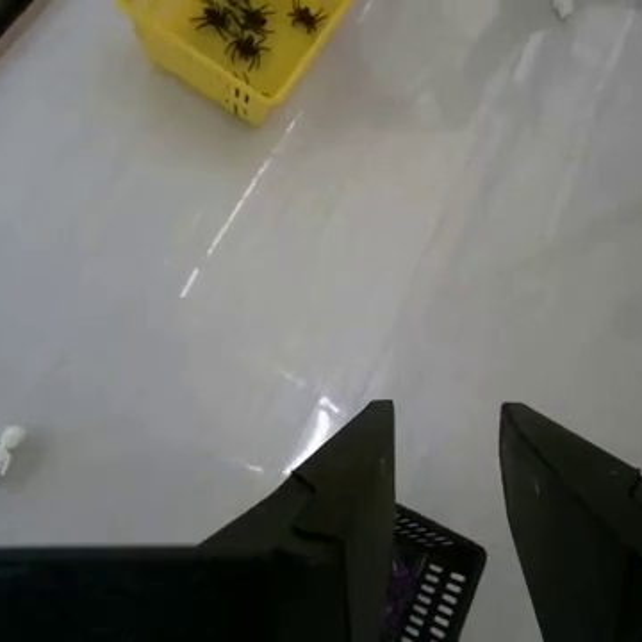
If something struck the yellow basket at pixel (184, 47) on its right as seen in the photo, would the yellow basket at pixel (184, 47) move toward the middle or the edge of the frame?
the edge
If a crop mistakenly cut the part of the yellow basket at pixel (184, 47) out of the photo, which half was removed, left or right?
left
